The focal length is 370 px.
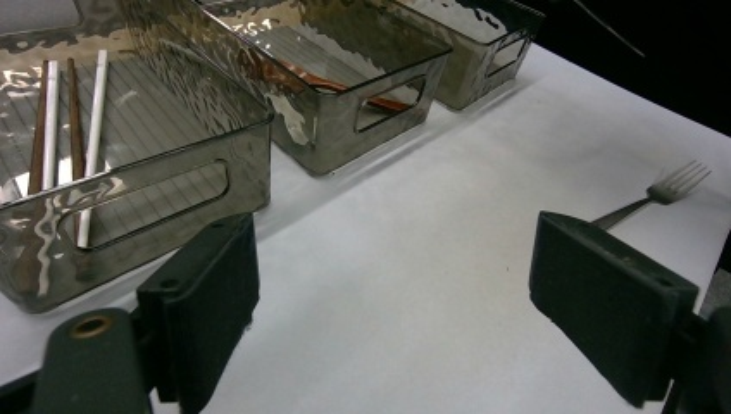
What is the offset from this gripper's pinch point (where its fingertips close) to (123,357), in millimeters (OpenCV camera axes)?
(-45, 15, -59)

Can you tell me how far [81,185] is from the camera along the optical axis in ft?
0.53

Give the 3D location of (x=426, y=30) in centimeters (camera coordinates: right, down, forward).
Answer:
(6.2, -17.4, 36.7)

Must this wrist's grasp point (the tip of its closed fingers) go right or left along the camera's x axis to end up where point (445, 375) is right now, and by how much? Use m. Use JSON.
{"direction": "right", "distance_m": 0.036}

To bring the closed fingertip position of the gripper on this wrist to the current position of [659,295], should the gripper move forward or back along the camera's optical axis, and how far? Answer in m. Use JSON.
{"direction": "back", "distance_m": 0.049}

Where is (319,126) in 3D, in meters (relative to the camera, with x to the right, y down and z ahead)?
(-0.031, -0.056, 0.260)

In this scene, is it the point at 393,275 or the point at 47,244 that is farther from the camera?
the point at 393,275

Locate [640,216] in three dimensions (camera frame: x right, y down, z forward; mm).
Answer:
(253, 9, 338)

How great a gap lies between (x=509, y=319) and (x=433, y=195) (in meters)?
0.11

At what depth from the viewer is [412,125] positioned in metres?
0.36

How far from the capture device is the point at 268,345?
0.20 metres

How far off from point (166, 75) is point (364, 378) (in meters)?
0.30

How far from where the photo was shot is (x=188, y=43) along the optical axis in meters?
0.27

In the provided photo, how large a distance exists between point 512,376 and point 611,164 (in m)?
0.28

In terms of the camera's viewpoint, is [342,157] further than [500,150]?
No

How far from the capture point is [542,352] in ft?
0.76

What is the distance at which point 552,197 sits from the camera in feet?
1.09

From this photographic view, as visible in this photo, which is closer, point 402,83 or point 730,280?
point 402,83

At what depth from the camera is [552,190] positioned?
340 mm

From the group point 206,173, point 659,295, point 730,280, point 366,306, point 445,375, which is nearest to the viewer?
point 659,295

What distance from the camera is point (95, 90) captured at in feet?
1.03

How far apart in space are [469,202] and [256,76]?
197 mm

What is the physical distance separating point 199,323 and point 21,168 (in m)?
0.28

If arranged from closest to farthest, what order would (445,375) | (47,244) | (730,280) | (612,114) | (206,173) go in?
1. (47,244)
2. (445,375)
3. (206,173)
4. (730,280)
5. (612,114)

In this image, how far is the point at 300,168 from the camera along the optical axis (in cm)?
30.2

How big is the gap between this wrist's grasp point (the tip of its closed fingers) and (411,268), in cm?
15.0
